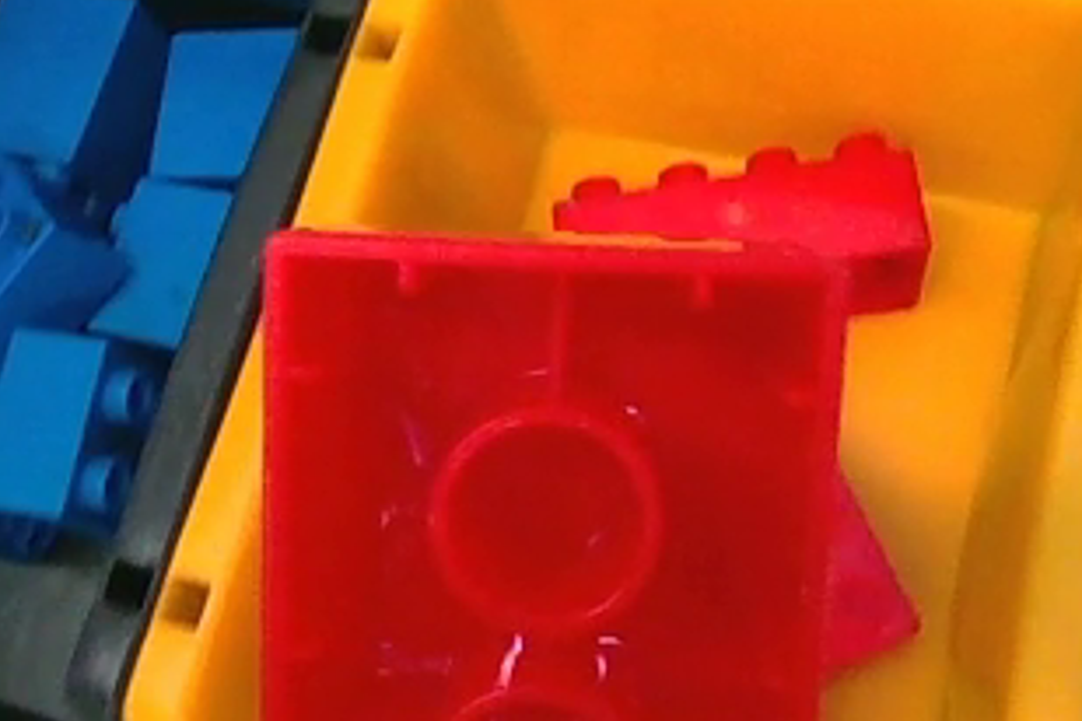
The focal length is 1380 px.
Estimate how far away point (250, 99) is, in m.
0.266
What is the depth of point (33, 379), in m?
0.241
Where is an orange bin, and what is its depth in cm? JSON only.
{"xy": [562, 33], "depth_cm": 24.3}
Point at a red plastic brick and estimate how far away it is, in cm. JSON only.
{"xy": [555, 456], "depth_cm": 7.3}
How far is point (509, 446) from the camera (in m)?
0.073
